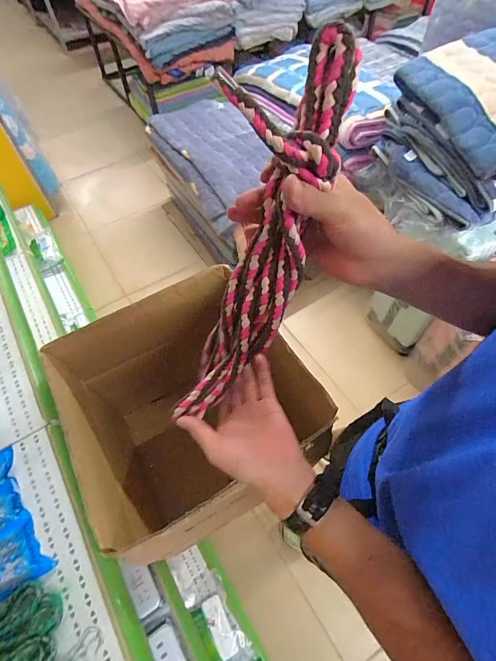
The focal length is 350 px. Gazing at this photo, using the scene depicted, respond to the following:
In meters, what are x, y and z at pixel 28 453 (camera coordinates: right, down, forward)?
(-0.382, 0.215, 0.604)

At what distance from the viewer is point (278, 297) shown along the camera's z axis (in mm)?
344

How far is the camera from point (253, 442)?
1.197ft

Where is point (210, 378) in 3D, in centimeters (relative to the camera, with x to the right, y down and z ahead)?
(-4.4, 5.7, 40.6)

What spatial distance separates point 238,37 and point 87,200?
143.3cm

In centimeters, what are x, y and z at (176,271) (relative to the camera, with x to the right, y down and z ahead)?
(-41.1, -33.8, 198.9)

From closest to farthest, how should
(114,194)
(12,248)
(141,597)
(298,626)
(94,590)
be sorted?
(94,590) → (141,597) → (298,626) → (12,248) → (114,194)

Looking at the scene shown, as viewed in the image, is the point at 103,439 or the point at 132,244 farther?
the point at 132,244

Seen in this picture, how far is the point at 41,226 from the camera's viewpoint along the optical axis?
73.29 inches

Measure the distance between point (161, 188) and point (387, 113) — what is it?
60.52 inches

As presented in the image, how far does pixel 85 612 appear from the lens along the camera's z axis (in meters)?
0.491

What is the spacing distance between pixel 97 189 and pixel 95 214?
162 mm

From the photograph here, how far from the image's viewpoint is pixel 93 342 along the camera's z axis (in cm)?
74.2

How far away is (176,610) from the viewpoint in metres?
0.754

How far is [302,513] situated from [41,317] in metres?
1.108

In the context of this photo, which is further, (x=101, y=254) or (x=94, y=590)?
(x=101, y=254)

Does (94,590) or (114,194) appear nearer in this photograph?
(94,590)

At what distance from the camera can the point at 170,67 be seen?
6.934 ft

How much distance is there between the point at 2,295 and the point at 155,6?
1.976m

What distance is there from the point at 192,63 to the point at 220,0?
35.3cm

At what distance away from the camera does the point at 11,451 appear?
1.933 feet

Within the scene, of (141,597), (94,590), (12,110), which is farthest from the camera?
(12,110)

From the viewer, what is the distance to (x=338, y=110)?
0.856 ft
